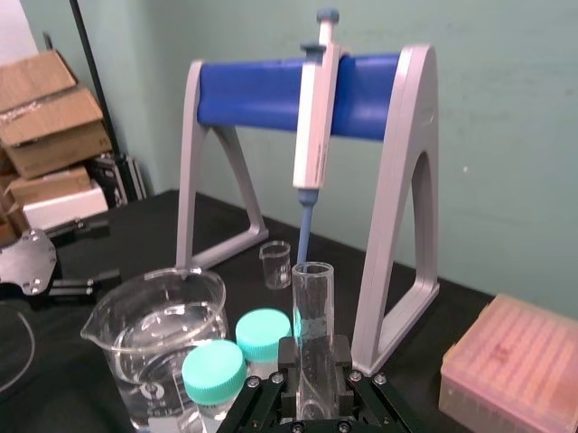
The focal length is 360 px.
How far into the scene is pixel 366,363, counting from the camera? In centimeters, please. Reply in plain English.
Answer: Pixel 366,363 appears at a camera distance of 31.7 cm.
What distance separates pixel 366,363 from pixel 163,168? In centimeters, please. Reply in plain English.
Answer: The actual distance between pixel 366,363 and pixel 163,168 is close to 140.6 cm.
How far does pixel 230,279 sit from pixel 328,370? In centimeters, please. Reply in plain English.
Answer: distance from pixel 328,370 to pixel 230,279 is roughly 35.5 cm
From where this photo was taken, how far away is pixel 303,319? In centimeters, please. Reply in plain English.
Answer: The z-distance from the camera to pixel 303,319 is 15.0 cm.
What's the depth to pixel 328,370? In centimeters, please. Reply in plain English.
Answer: The camera sees pixel 328,370 at a depth of 15.1 cm.
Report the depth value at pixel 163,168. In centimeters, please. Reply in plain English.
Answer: From the viewpoint of this photo, pixel 163,168 is 152.7 cm away.
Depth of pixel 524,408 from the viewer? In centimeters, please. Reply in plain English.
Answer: The distance from the camera to pixel 524,408 is 23.8 cm.
